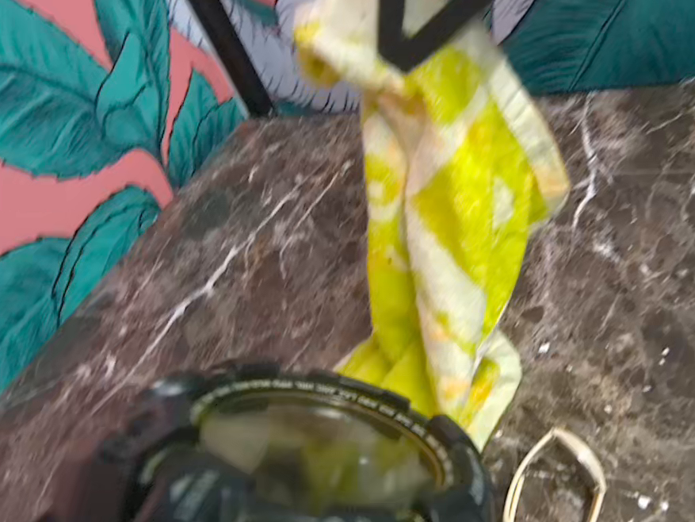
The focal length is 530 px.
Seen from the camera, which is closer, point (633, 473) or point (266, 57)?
point (633, 473)

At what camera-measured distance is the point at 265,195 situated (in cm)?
64.1

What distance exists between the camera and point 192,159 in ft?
2.60

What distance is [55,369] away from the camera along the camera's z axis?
55.7 centimetres

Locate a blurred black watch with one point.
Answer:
(305,489)

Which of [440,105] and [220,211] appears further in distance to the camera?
[220,211]

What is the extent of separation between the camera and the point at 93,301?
616 millimetres

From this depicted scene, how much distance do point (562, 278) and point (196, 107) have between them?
0.58m

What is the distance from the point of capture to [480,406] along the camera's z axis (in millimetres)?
322

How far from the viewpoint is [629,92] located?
506mm

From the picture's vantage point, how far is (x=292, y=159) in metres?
0.67

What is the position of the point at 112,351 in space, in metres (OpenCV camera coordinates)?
(-0.197, 0.078, 0.541)

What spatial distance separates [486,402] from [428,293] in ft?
0.35

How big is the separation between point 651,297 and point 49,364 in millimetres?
528

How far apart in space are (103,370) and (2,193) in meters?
0.21

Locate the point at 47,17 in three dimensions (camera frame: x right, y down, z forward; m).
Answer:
(-0.287, -0.228, 0.649)

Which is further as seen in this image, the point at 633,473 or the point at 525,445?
the point at 525,445

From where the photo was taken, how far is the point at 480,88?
0.23 meters
